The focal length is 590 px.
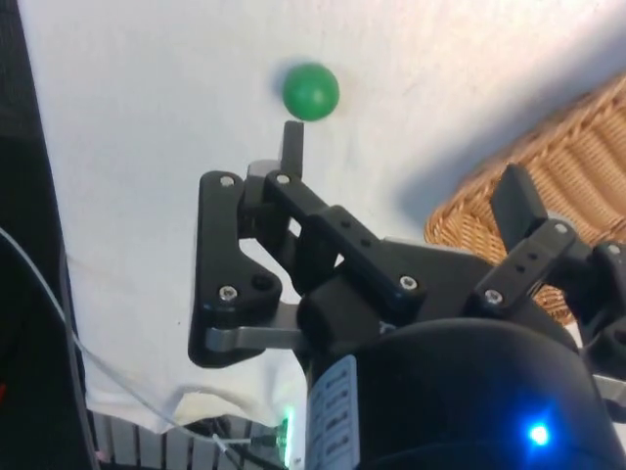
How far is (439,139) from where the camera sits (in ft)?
1.683

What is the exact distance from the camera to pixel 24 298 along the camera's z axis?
1.144 metres

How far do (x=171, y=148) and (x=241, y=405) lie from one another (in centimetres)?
41.4

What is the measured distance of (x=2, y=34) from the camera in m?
1.312

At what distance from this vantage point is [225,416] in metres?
0.834

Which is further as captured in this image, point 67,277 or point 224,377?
point 224,377

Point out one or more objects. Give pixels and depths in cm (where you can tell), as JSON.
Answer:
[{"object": "green ball", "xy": [311, 90], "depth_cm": 44.6}, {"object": "wicker basket", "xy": [548, 158]}]

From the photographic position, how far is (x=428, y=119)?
1.639 ft

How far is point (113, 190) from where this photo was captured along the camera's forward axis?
568 mm

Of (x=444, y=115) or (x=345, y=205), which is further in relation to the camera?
(x=345, y=205)

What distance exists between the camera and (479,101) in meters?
0.486

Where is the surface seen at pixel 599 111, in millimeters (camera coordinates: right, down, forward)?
(199, -94, 421)

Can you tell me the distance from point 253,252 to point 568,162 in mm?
308

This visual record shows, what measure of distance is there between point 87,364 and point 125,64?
44.1 centimetres

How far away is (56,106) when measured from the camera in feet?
1.668

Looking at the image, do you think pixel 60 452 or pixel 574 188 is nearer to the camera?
pixel 574 188

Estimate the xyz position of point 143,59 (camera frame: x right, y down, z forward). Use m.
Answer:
(-0.136, -0.147, 0.474)

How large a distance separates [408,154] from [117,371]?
0.488 m
